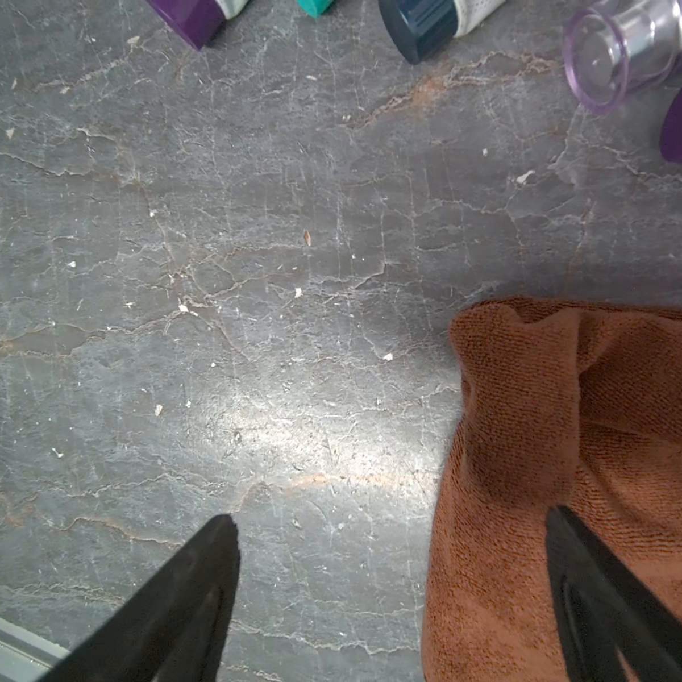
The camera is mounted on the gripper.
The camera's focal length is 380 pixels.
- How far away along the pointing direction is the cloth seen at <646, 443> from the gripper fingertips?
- 4.5cm
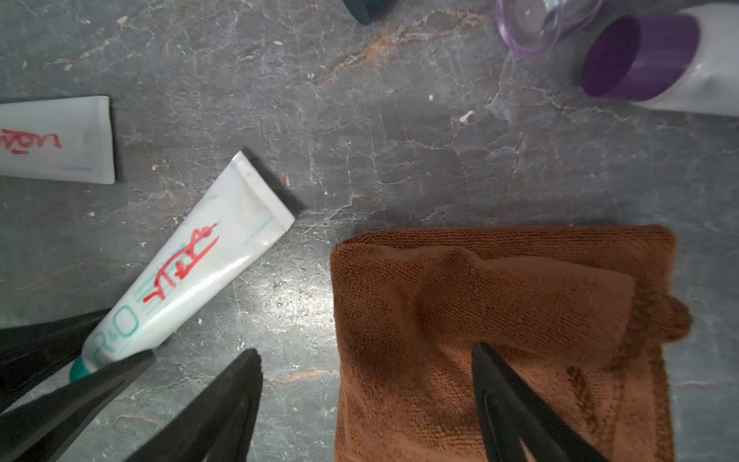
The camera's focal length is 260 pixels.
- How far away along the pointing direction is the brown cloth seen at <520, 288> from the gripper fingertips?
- 2.1cm
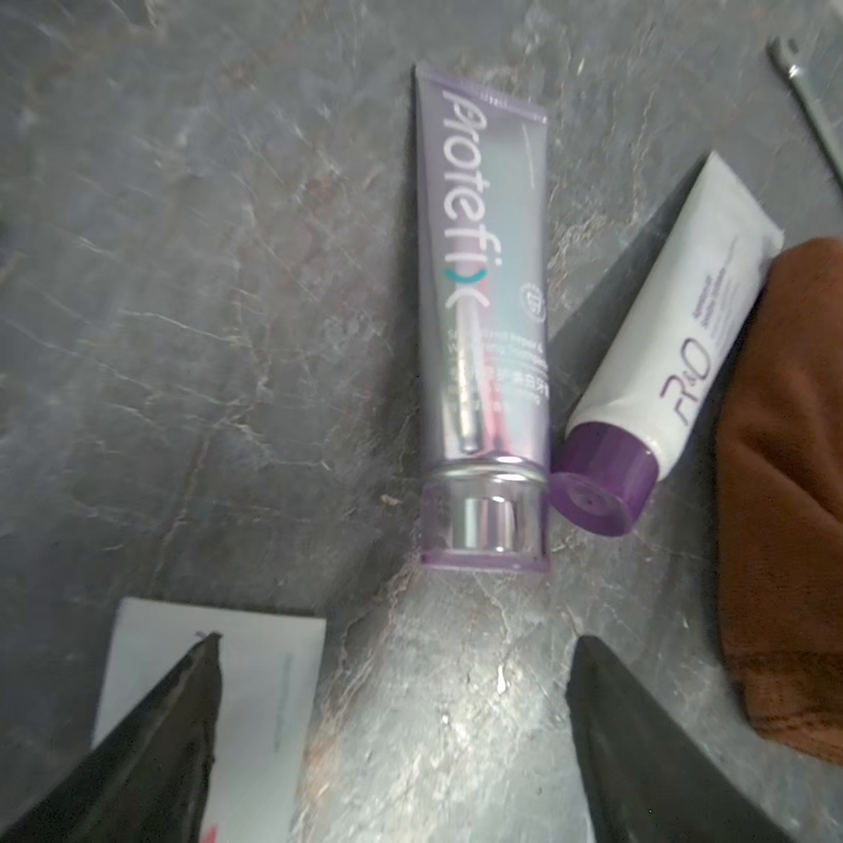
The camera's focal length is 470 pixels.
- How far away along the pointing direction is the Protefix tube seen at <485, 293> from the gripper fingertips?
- 6.8cm
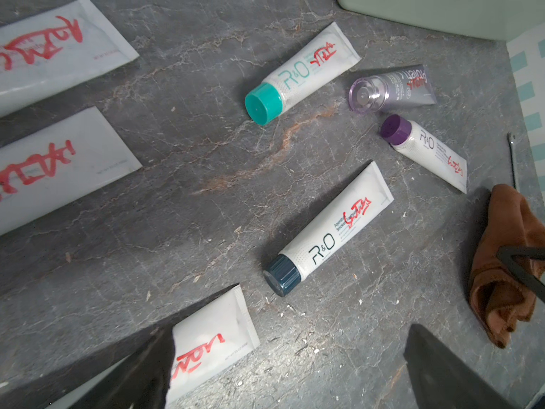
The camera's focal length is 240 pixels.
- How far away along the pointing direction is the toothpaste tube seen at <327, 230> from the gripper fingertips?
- 11.8cm
